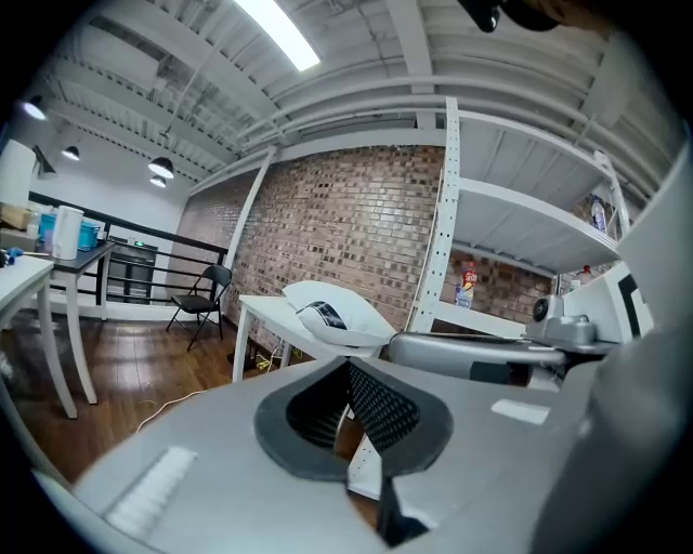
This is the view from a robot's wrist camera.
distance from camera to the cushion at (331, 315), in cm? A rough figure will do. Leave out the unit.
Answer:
53
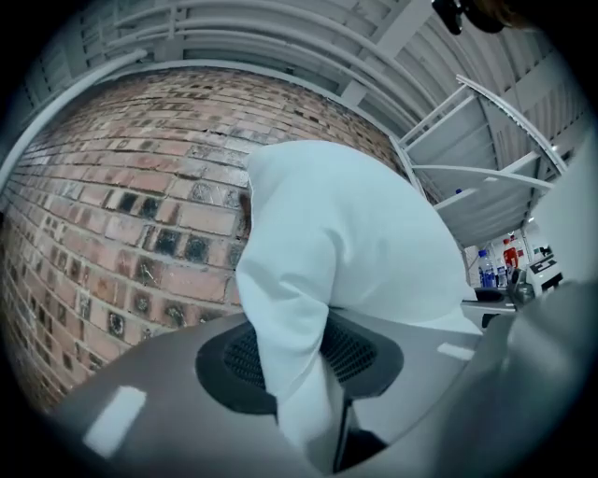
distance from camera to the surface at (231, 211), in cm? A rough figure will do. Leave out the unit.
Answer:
27
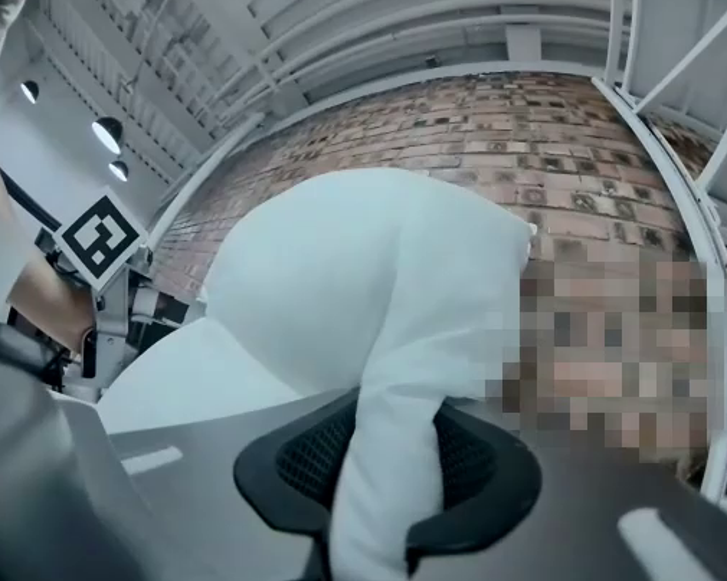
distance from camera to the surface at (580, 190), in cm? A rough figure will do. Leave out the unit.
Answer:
27
